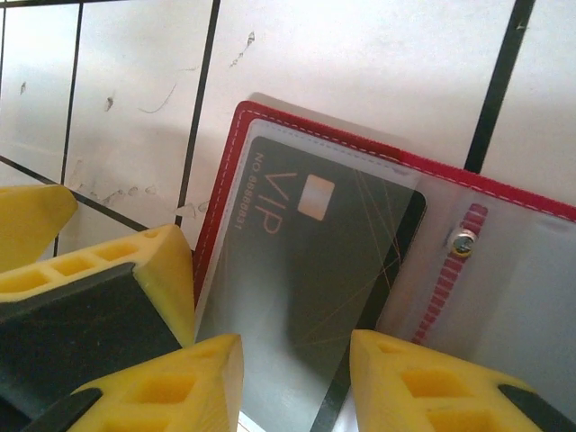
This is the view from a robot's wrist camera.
Query: In this wrist-cam shot, is the open card holder at (226, 180) on the left or the right side of the fingers?
A) left
B) right
Result: A)
Query: Determine if the end effector, advanced 2 cm along its pointing direction, would still be short of the open card holder at (226, 180).
A) No
B) Yes
Result: B)
